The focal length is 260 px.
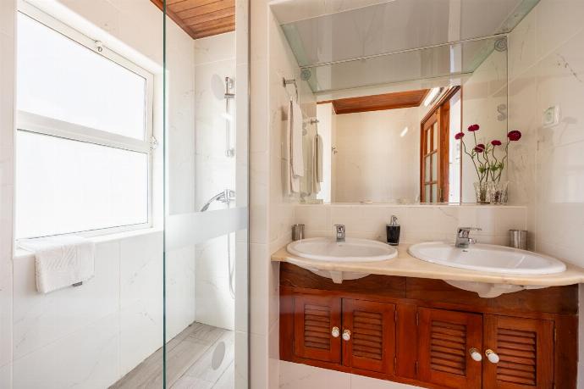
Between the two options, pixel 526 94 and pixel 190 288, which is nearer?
pixel 190 288

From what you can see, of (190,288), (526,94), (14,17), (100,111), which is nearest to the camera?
(190,288)

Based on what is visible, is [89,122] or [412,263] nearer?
[412,263]

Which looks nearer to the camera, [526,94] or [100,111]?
[526,94]

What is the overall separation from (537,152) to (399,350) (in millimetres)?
1154

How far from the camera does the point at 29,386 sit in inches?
43.1

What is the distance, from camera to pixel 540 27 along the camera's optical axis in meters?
1.23

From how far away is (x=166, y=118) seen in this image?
70 centimetres

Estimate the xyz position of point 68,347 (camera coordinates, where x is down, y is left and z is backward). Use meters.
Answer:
(0.75, 1.09, -1.25)

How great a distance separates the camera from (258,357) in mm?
1254

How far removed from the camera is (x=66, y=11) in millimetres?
1285

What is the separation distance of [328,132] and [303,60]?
1.68 ft

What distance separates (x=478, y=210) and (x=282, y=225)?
1.05 m

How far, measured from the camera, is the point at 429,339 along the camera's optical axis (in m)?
1.11

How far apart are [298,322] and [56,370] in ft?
3.79

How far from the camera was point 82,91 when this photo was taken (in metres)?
1.46

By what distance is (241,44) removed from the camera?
48.0 inches

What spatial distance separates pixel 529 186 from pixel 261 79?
145 centimetres

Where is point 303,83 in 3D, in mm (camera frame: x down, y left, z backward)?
(-768, -79, -1778)

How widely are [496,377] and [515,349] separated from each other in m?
0.14

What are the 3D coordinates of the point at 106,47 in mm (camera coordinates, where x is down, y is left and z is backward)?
(-884, 1116, -1541)

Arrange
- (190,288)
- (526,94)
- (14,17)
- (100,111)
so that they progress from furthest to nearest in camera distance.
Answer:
(100,111), (526,94), (14,17), (190,288)

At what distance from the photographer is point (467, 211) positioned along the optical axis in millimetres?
1380
